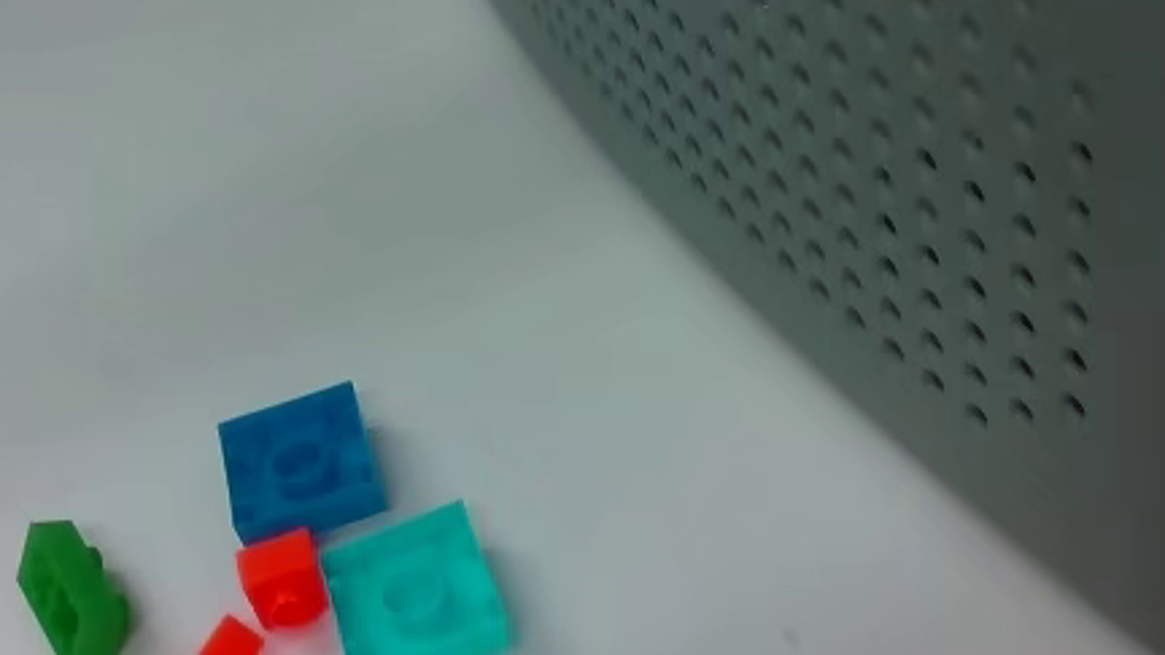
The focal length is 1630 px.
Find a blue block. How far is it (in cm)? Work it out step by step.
Location: (303, 467)
Opposite edges: (231, 486), (369, 447)
Size in the image = √((369 − 231)² + (486 − 447)²) = 143 px
True size ≈ 3.1 cm
Distance from the camera = focal length × true size ÷ size in the image = 1630 × 3.1 ÷ 143 = 35.3 cm
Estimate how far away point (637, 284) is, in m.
0.377
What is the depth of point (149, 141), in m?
0.470
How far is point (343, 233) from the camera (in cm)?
41.7
